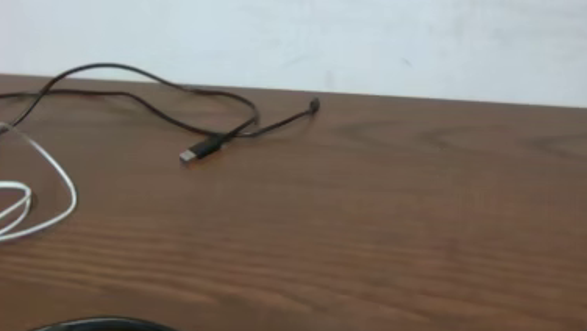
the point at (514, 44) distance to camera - 55.2 centimeters
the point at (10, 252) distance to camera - 37.5 centimeters
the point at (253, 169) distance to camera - 46.9 centimeters
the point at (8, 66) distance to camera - 68.0 centimeters
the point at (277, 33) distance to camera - 59.5 centimeters
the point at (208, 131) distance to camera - 53.1 centimeters
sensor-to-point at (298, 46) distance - 59.8 centimeters
